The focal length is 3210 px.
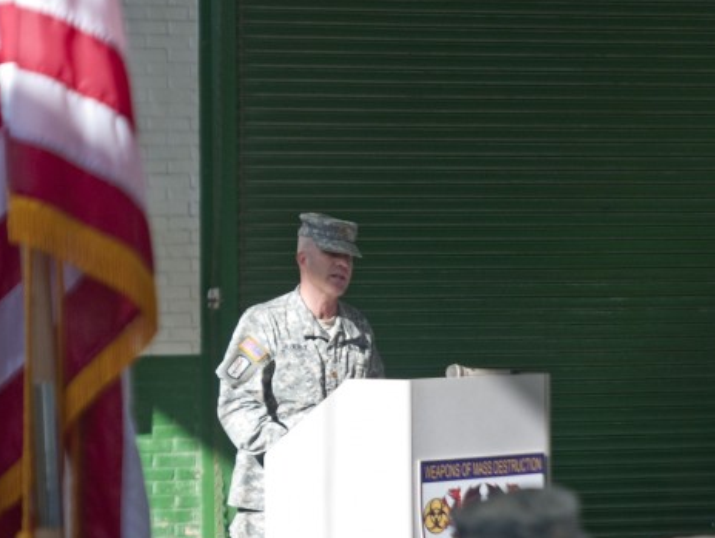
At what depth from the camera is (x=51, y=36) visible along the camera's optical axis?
6721 millimetres

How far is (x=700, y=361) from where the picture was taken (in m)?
19.5

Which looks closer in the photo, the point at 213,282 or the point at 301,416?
the point at 301,416

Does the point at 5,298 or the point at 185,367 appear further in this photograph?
the point at 185,367

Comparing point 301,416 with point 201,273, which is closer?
point 301,416

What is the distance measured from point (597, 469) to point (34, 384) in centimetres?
1298

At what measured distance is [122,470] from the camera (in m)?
6.98

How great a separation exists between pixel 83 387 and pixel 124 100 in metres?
0.63

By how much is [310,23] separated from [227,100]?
2.32 ft

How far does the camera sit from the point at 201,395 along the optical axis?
60.1 feet

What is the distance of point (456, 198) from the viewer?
62.3 feet

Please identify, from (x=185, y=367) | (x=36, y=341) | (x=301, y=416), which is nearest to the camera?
(x=36, y=341)

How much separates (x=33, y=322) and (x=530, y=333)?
12.7 metres

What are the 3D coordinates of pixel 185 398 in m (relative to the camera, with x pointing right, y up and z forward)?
(-0.98, -0.74, 18.32)

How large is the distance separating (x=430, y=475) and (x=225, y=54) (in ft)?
28.0

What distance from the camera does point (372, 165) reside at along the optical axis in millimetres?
18754

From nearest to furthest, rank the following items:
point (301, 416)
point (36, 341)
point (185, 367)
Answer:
point (36, 341)
point (301, 416)
point (185, 367)

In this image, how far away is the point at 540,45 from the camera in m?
19.3

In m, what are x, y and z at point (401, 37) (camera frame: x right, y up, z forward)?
(0.26, 1.36, 18.87)

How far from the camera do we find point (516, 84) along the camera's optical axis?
19.2 m

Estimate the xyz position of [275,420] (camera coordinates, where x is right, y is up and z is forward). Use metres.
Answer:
(-0.33, -0.61, 12.92)

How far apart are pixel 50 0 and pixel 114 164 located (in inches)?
14.6

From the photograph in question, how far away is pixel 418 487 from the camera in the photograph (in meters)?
10.1
